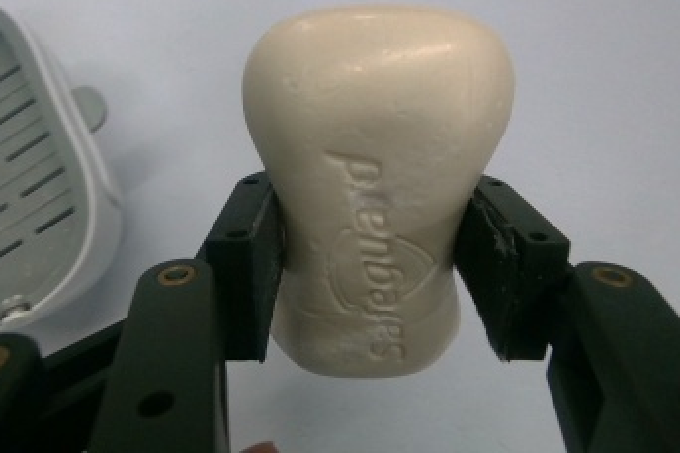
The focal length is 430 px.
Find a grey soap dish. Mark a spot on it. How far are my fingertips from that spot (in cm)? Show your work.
Where the fingertips would meet: pixel (361, 197), depth ~ 10.8 cm
Grey soap dish: pixel (20, 192), depth ~ 16.7 cm
Ahead = object depth - fingertip depth = 16.7 - 10.8 = 5.9 cm
Right of the fingertips ~ -13.1 cm
Down from the fingertips ~ -0.4 cm
Total distance = sqrt(ahead**2 + right**2 + down**2) = sqrt(5.9**2 + (-13.1)**2 + (-0.4)**2) = 14.4 cm
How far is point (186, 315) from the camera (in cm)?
6.4
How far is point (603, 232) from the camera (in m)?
0.218
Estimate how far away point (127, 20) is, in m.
0.221
